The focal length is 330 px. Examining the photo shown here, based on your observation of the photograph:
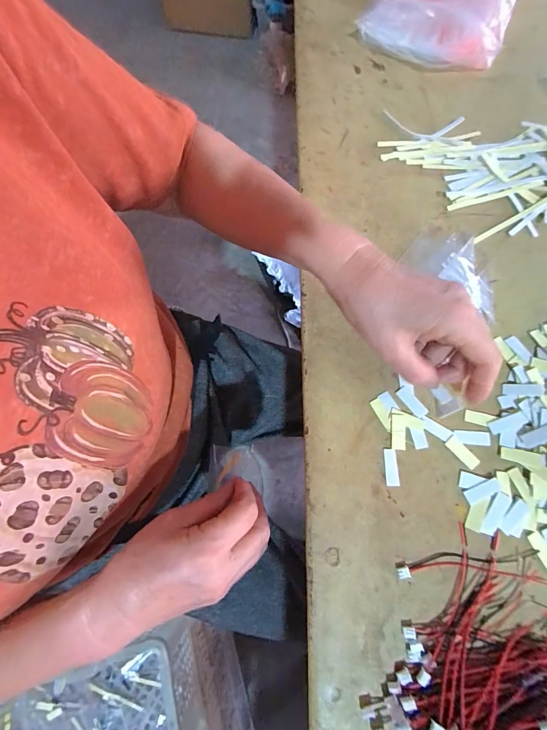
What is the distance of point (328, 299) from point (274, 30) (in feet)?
5.50

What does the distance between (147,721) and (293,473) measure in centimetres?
56.6

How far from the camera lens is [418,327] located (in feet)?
0.74

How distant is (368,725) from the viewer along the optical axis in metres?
0.22

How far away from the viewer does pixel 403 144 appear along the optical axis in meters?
0.36

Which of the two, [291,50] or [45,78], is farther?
[291,50]

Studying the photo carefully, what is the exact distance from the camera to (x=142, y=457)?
0.29 meters

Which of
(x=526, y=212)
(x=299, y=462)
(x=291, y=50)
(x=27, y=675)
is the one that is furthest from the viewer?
(x=291, y=50)

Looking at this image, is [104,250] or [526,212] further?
[526,212]

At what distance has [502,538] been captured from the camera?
24.6 centimetres

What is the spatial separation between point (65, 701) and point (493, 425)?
79.2cm

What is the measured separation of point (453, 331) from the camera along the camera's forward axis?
8.68 inches

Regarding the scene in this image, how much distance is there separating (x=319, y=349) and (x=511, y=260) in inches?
8.26

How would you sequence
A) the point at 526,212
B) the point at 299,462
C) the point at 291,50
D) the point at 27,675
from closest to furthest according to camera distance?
the point at 27,675, the point at 526,212, the point at 299,462, the point at 291,50

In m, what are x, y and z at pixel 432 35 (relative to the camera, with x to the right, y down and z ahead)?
(0.184, -0.381, 0.381)

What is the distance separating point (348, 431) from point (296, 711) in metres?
0.90

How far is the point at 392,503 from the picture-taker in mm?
257

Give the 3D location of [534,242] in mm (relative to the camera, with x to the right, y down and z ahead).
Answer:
(255, -119, 322)

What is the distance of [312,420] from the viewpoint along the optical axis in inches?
10.88

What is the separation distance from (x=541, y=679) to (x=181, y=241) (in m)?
1.30

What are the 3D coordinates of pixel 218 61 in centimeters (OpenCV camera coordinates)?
(-25.4, -141.0, 153.5)

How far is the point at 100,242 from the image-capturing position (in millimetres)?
244

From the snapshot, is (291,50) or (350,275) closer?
(350,275)
